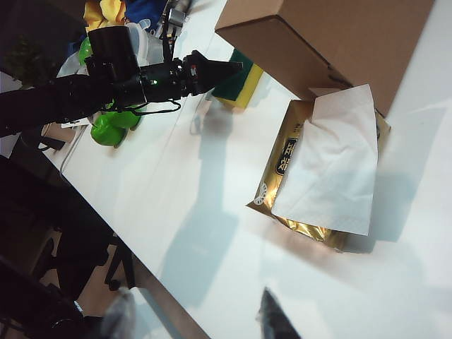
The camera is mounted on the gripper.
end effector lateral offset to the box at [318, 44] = 7.4 centimeters right.
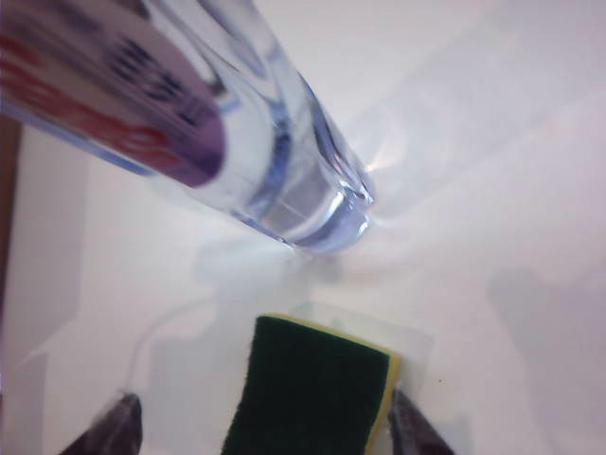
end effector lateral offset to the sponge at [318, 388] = 1.2 centimeters right.
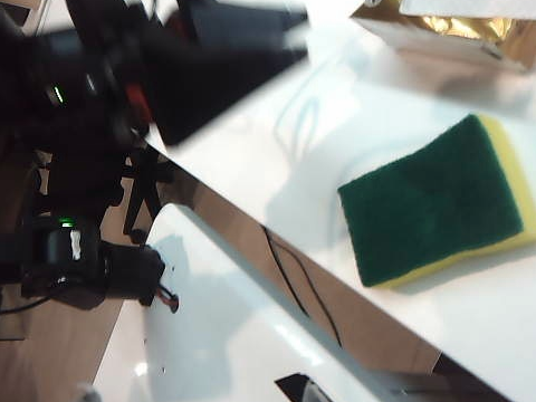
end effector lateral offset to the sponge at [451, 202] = 11.4 centimeters right.
